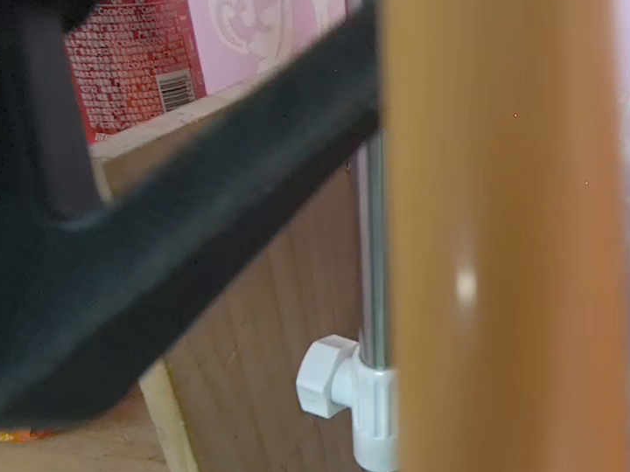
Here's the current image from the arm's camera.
[request] Say which is nearer to the lens: the point at (73, 405) or the point at (156, 81).
[reply] the point at (73, 405)
[request] Please report the distance between the lens and the point at (260, 112).
[reply] roughly 2.7 inches
[request] Need depth of the point at (191, 55) from the camera.
[reply] roughly 12.8 inches
[request] Estimate depth: the point at (184, 460).
[reply] roughly 10.6 inches
[request] Which of the point at (173, 55) and the point at (7, 68) is the camera farther from?
[reply] the point at (173, 55)
[request] how far between the point at (260, 112) and the point at (7, 68)
[reply] roughly 1.1 inches
